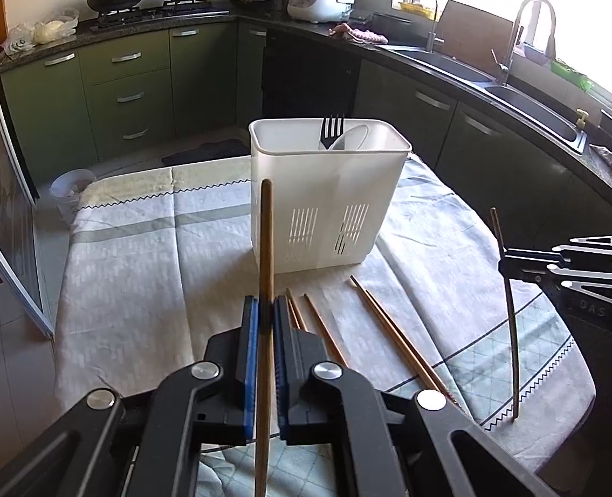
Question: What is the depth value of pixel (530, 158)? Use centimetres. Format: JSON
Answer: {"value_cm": 73.6}

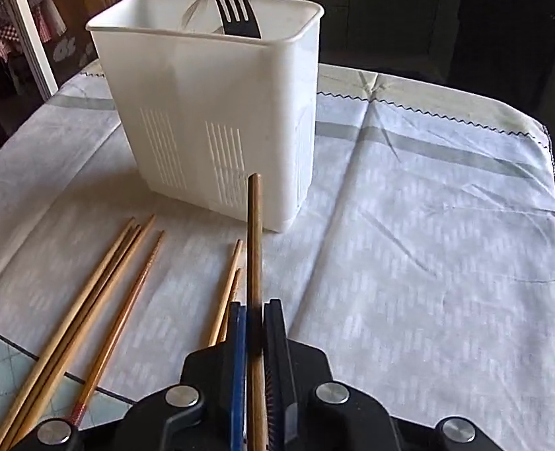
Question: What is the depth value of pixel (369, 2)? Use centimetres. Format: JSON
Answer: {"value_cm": 155.3}

